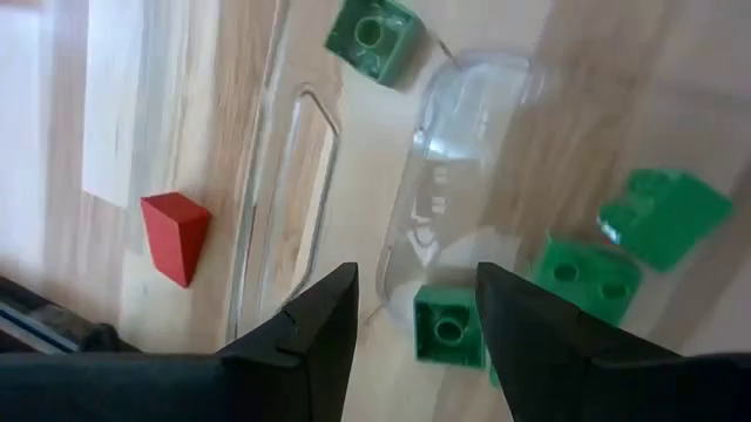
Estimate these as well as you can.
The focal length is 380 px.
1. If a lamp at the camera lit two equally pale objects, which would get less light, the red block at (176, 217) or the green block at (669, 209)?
the red block
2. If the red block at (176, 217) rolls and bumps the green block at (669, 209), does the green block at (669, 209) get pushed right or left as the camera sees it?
right
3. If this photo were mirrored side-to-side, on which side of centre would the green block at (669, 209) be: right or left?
left
